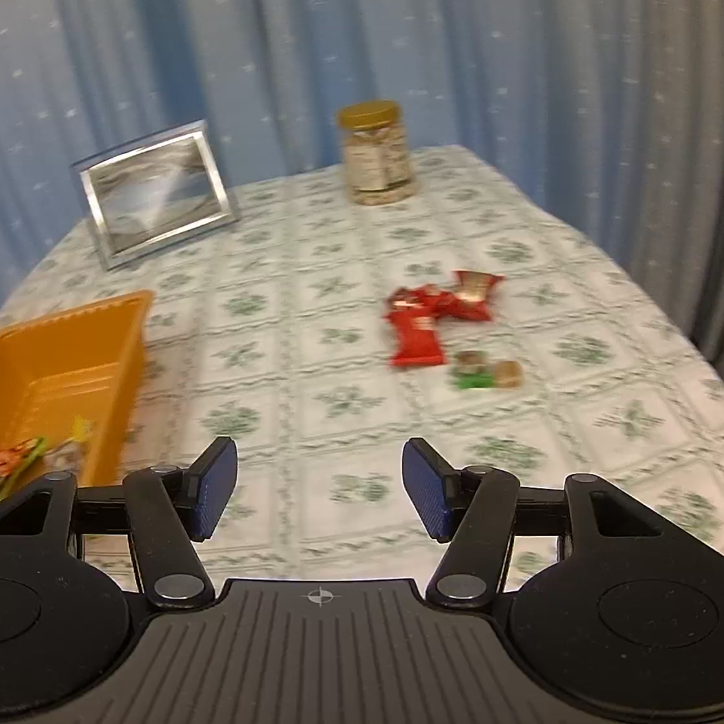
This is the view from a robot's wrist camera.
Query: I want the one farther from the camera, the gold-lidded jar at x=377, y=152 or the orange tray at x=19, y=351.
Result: gold-lidded jar
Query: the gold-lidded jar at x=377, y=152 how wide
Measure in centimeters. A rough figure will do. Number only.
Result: 10
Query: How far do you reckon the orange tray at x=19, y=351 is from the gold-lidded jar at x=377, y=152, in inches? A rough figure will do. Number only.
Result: 21
